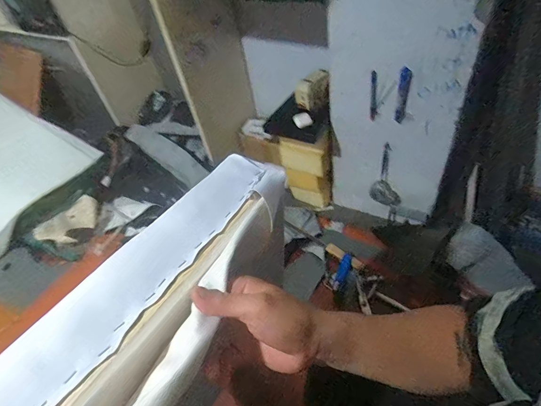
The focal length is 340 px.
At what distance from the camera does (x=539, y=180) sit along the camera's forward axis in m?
0.846

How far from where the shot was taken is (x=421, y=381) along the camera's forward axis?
1.136 feet

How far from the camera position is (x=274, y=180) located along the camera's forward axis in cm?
44.7

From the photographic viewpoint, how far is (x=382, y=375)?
1.155 ft

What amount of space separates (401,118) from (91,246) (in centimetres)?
105.1

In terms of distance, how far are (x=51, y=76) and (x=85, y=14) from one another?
395 millimetres

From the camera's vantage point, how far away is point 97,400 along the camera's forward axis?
0.273 m

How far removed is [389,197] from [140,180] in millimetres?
879

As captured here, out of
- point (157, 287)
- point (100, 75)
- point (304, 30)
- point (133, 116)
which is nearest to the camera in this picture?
point (157, 287)

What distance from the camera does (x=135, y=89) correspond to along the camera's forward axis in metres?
1.393

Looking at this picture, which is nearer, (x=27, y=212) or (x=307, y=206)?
(x=307, y=206)

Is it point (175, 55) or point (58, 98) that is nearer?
point (175, 55)

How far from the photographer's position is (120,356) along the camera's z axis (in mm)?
289

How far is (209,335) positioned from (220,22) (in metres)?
0.993

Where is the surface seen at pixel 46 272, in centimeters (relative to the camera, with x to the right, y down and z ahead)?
(-71.1, 22.2, 112.8)

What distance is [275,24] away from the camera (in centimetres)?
95.0

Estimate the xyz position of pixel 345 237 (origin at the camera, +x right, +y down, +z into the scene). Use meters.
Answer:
(0.237, 0.107, 1.042)

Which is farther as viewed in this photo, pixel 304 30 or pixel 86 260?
pixel 86 260

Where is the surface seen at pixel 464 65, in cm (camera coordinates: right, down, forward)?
(41.0, -28.9, 68.2)

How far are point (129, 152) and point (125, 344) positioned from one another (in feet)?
3.707

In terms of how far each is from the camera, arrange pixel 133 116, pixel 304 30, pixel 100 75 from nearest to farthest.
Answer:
pixel 304 30 → pixel 100 75 → pixel 133 116

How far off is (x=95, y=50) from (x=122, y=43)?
10.7 centimetres
